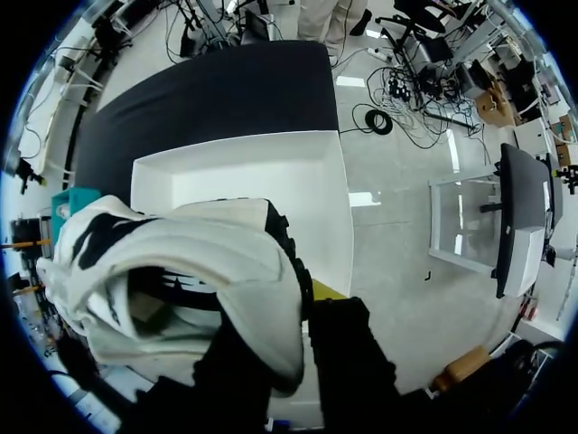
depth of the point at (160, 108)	40.2 cm
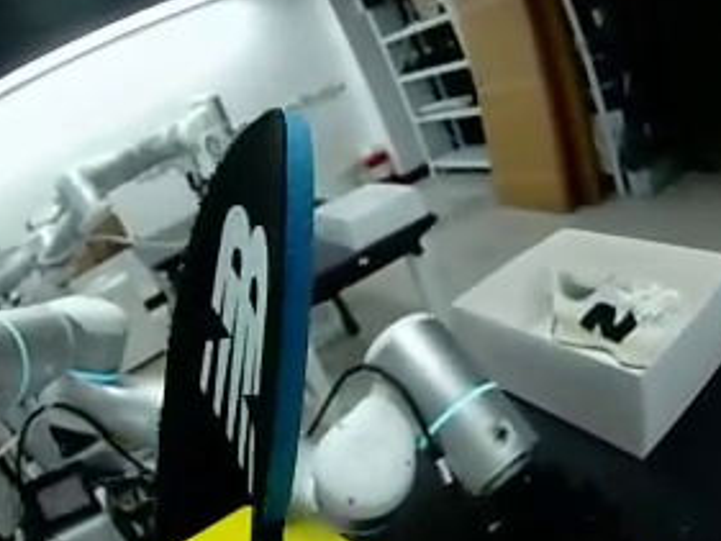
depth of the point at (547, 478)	44.7 cm
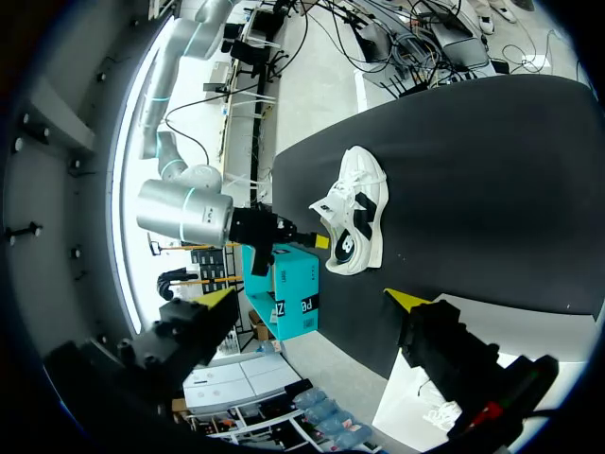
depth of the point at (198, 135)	274.6 cm
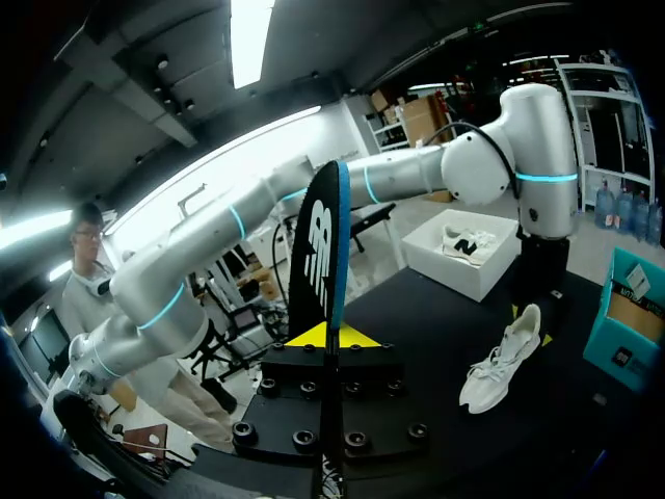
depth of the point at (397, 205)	416.2 cm
